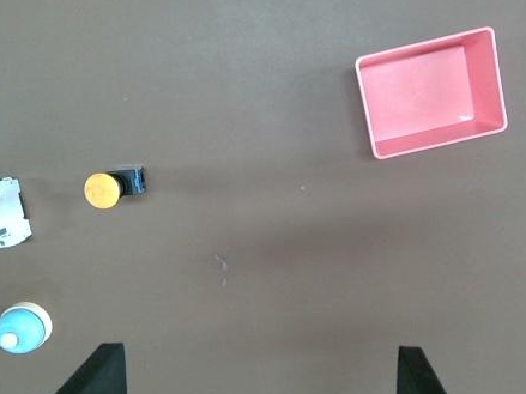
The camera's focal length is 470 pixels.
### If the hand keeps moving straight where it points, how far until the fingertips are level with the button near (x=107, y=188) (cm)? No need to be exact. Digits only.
34

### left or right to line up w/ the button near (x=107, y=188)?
left

